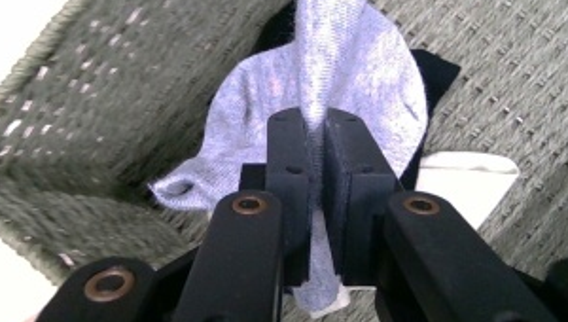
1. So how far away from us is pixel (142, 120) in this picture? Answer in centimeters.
25.4
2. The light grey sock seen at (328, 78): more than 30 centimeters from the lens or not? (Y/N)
N
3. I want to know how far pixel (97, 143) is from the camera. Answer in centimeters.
22.8
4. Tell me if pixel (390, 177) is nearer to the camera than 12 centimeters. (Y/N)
Y
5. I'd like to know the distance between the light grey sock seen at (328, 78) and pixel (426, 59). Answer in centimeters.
13.2
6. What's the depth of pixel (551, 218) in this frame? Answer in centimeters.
24.2
